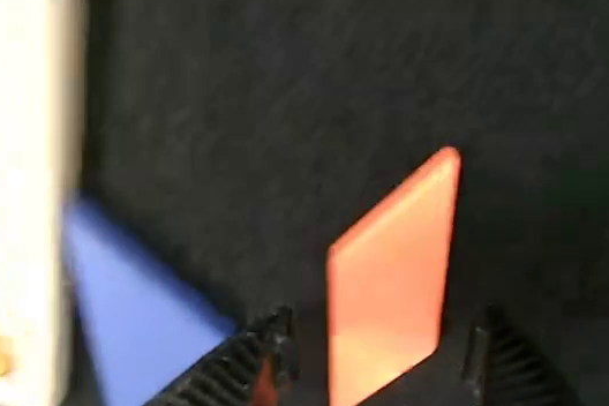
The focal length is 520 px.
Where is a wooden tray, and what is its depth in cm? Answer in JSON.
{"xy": [22, 193], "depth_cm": 11.5}
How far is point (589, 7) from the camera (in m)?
0.10
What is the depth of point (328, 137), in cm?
11.0
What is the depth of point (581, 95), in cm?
10.4
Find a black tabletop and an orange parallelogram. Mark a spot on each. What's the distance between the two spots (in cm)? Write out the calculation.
Black tabletop: pixel (547, 89), depth: about 10.3 cm
Orange parallelogram: pixel (391, 275), depth: about 12.0 cm
Offset across the image: about 4.7 cm
Depth offset = 12.0 - 10.3 = 1.7 cm
Straight-line distance = sqrt(offset across the image^2 + depth offset^2) = sqrt(4.7^2 + 1.7^2) = 5.0 cm
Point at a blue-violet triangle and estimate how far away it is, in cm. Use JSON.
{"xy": [133, 309], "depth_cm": 12.5}
